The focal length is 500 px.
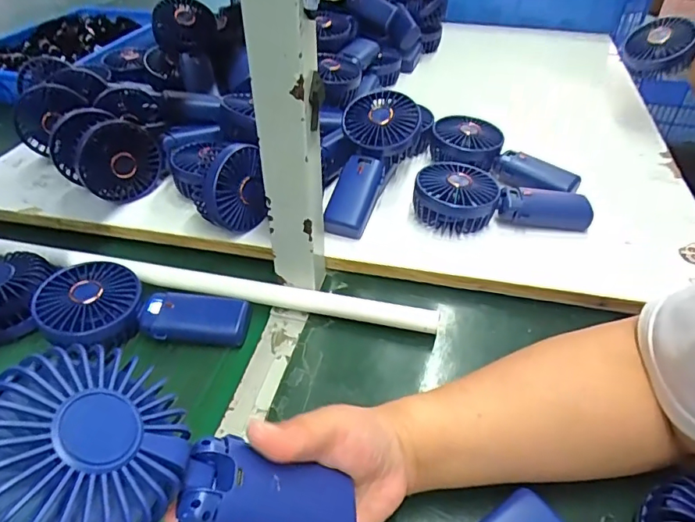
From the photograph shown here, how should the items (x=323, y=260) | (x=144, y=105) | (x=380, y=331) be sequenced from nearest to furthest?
(x=380, y=331)
(x=323, y=260)
(x=144, y=105)

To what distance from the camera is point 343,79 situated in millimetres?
671

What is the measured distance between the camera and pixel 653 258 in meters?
0.504

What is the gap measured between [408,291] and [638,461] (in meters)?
0.234

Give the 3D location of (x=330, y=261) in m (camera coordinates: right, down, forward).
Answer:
(-0.017, 0.000, 0.502)

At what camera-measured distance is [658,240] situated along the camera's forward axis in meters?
0.516

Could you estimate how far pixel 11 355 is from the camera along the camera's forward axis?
442mm

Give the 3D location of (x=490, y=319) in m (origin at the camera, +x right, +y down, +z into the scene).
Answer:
(0.134, 0.055, 0.466)

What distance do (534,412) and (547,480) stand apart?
0.050m

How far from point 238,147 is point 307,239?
0.447 feet

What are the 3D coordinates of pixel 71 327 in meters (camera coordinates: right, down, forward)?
(-0.231, 0.055, 0.419)

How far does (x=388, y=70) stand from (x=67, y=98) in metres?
0.458

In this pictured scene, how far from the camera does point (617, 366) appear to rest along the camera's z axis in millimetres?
335

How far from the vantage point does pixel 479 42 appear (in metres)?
1.082

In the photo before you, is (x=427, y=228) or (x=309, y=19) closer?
(x=309, y=19)

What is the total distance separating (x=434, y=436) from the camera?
0.307 m

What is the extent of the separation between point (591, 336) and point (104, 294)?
1.325ft

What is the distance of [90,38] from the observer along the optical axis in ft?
3.035

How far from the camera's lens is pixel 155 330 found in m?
0.438

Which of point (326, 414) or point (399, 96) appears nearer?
point (326, 414)

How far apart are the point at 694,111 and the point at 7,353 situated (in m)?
1.913

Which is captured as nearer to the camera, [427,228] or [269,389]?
[269,389]

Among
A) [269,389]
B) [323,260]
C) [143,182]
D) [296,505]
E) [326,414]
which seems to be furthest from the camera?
[143,182]
